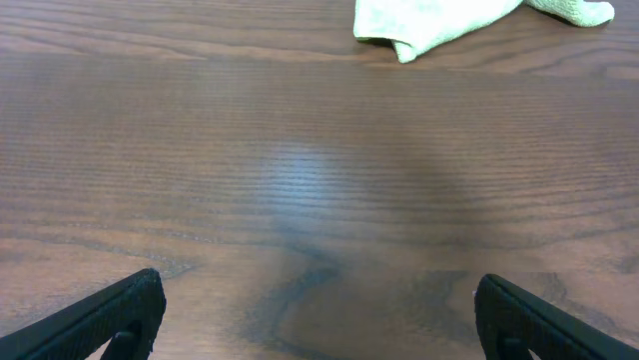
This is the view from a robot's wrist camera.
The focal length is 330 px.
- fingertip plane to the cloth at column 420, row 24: 9.7 inches.
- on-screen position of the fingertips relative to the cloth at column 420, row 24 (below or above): Below.
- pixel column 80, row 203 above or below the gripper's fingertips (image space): Above.
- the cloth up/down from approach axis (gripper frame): 3.0 inches up.
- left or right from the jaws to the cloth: Right.
